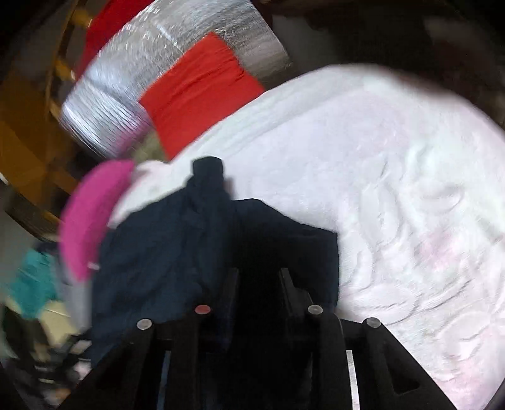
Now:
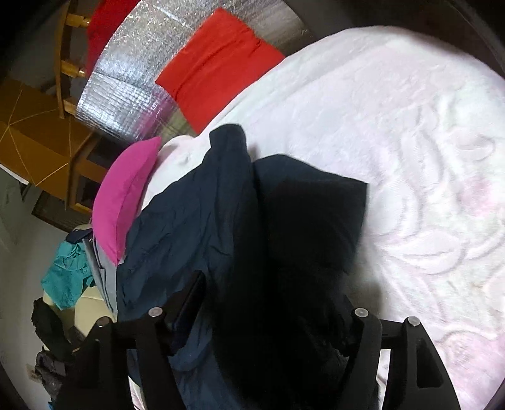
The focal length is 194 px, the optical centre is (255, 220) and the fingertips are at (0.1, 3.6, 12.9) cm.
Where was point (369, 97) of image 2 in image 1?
[336, 146]
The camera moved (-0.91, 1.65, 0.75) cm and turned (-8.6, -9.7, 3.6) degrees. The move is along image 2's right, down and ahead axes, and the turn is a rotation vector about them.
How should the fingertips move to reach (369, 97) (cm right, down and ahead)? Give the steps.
Same point in image 1: (336, 146)
Lens distortion: too large to triangulate
Estimated depth ≈ 14.8 cm
Right of the camera ≈ 12.1 cm
Down from the camera ≈ -13.0 cm
From the fingertips = (right, down, depth) - fingertips = (12.1, -13.0, 14.8) - (0.1, 3.6, 12.9) = (12.0, -16.6, 1.9) cm
Would the fingertips close on that exact spot? no
